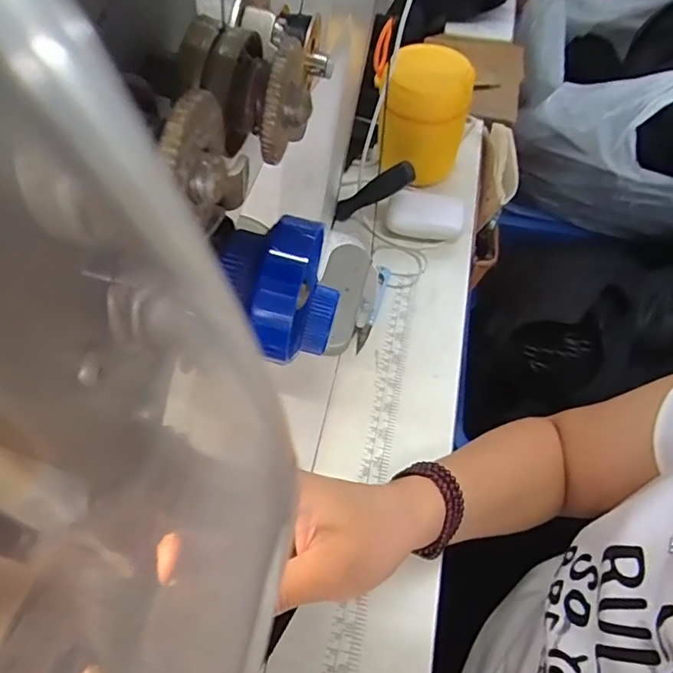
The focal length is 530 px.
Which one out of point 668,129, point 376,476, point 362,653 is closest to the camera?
point 362,653

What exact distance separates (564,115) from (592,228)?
0.178 m

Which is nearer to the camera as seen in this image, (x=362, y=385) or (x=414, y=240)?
(x=362, y=385)

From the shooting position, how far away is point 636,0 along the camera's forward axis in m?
0.813

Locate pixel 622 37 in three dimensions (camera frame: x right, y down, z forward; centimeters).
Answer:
(48.7, -50.8, 90.1)

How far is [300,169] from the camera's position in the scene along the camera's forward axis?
32.7cm

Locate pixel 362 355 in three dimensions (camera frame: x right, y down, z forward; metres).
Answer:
(0.024, 0.017, 0.490)

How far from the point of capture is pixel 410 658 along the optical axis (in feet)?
1.200

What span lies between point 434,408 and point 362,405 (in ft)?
0.209

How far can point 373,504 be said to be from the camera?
0.835 feet

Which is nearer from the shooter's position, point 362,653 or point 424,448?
point 362,653

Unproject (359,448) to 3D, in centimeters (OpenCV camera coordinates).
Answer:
(1.9, 9.4, 44.6)

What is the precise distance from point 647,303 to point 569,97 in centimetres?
28.1

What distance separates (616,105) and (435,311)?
13.35 inches

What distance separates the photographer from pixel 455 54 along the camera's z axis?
0.519 metres

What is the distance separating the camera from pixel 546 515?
372mm

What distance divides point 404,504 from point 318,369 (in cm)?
22.6

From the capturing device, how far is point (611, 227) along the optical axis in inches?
29.33

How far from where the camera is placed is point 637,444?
0.346m

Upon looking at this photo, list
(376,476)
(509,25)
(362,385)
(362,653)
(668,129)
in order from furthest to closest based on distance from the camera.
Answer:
(509,25)
(668,129)
(362,385)
(376,476)
(362,653)

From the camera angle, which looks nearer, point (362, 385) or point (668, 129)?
point (362, 385)

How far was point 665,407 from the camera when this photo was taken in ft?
0.995

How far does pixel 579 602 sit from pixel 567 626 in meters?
0.016
